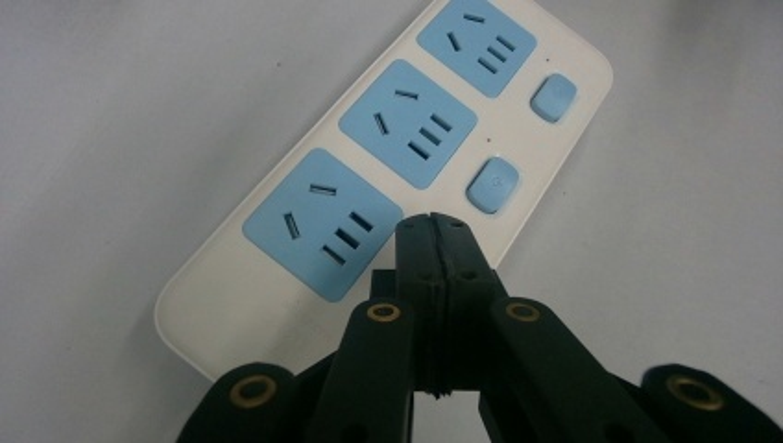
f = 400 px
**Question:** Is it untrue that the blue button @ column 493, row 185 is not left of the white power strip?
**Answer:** No

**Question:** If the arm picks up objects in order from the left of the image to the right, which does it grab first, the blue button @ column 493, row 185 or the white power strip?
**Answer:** The white power strip

